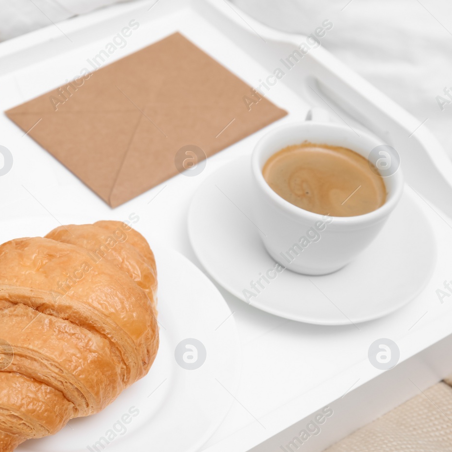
Ranking the baked croissant at x=51, y=334 and the kraft paper envelope at x=143, y=117 by distance from the camera, which comes out farther? The kraft paper envelope
I want the one farther from the camera, point x=223, y=32 or point x=19, y=412. Point x=223, y=32
Find the distance between the white coffee cup at x=308, y=226 and the camera. Report lengths in cm. 63.8 cm
Which of point x=265, y=116 and point x=22, y=280 is the camera farther from? Point x=265, y=116
